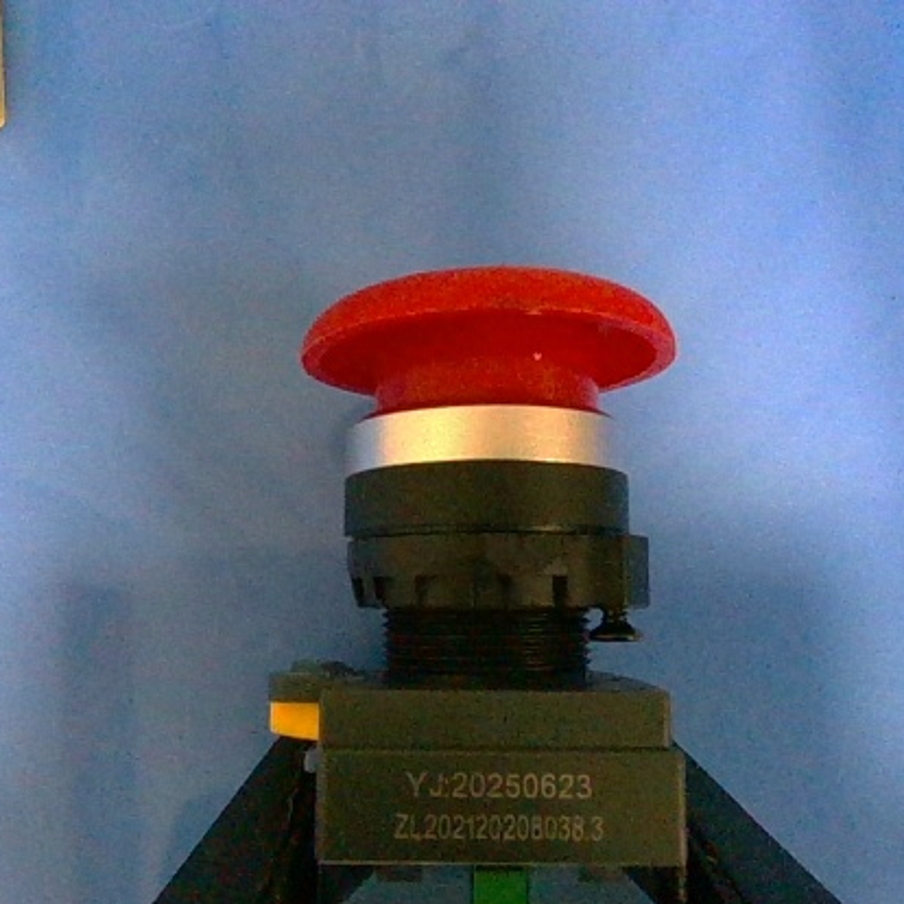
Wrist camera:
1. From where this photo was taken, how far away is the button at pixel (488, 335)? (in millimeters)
Approx. 82mm
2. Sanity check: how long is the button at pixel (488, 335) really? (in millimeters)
Approx. 36mm
